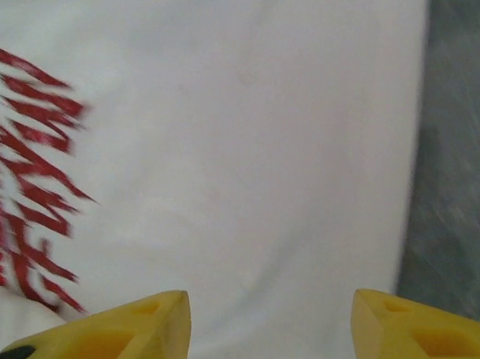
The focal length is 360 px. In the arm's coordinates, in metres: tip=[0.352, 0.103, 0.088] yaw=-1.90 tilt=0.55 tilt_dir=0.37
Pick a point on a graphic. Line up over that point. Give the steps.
Graphic: at (9, 200)
Going straight down, the gripper lands at: (329, 243)
Error right in the image ≈ -0.201 m
Error up in the image ≈ 0.011 m
Image right, in the arm's axes = (cos(yaw), sin(yaw)) = (cos(-1.90), sin(-1.90)) = (-0.323, -0.946)
Image up, in the arm's axes = (-sin(yaw), cos(yaw)) = (0.946, -0.323)
Move = error right × image right + error up × image up = -0.201 × (-0.323, -0.946) + 0.011 × (0.946, -0.323) = (0.075, 0.187) m
New position = tip + move = (0.352, 0.103) + (0.075, 0.187) = (0.427, 0.290) m
Distance to move = √(0.075² + 0.187²) = 0.201 m
Lined up already (within 0.02 m)? 0.201 ≥ 0.02, so no
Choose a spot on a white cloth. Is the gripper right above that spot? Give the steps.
White cloth: at (250, 80)
Going straight down, the gripper lands at: (329, 243)
Error right in the image ≈ -0.038 m
Error up in the image ≈ 0.074 m
Image right, in the arm's axes = (cos(yaw), sin(yaw)) = (cos(-1.90), sin(-1.90)) = (-0.323, -0.946)
Image up, in the arm's axes = (-sin(yaw), cos(yaw)) = (0.946, -0.323)
Move = error right × image right + error up × image up = -0.038 × (-0.323, -0.946) + 0.074 × (0.946, -0.323) = (0.082, 0.012) m
New position = tip + move = (0.352, 0.103) + (0.082, 0.012) = (0.434, 0.115) m
Distance to move = √(0.082² + 0.012²) = 0.083 m
Lined up (within 0.02 m)? 0.083 ≥ 0.02, so no
